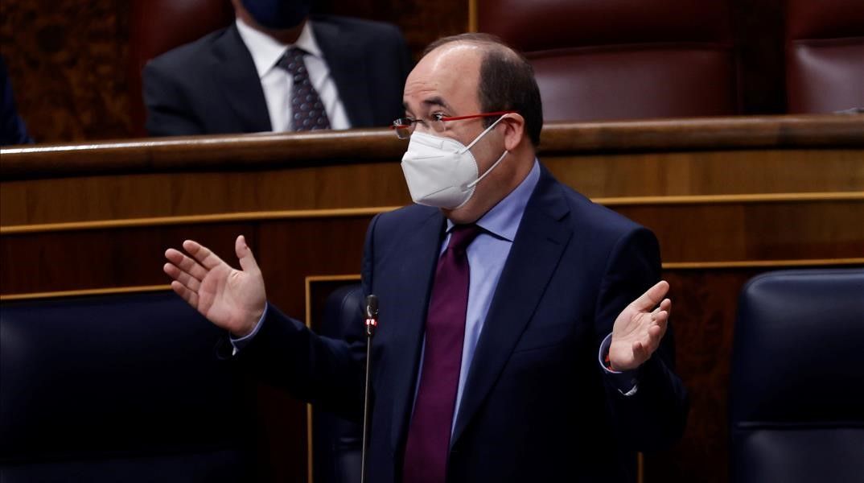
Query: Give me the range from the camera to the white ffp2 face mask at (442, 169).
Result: Roughly 2.35 meters.
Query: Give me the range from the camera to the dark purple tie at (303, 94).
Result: Roughly 3.31 meters.
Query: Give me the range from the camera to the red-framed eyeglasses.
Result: Roughly 2.38 meters.
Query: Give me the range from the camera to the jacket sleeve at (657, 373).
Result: Roughly 2.18 meters.
